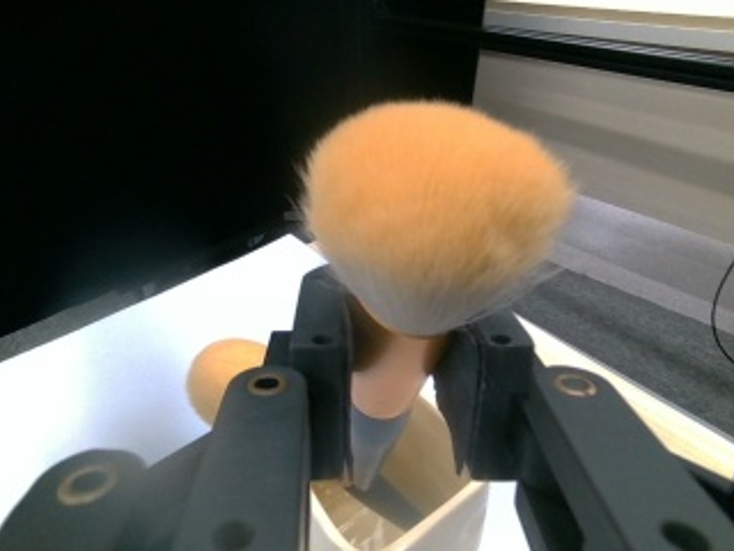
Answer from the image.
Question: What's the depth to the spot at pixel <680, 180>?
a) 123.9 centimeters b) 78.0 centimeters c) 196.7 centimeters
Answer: a

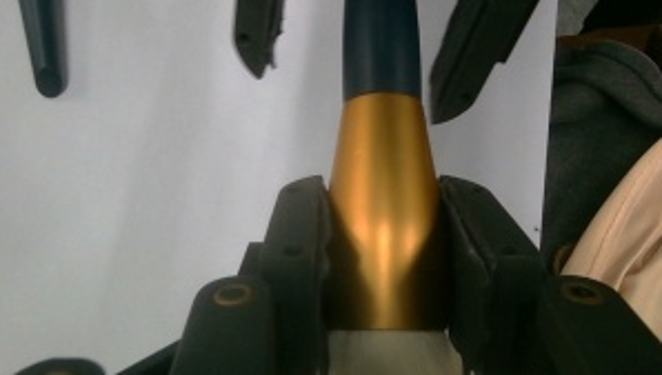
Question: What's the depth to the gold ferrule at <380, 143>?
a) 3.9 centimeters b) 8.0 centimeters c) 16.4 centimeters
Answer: b

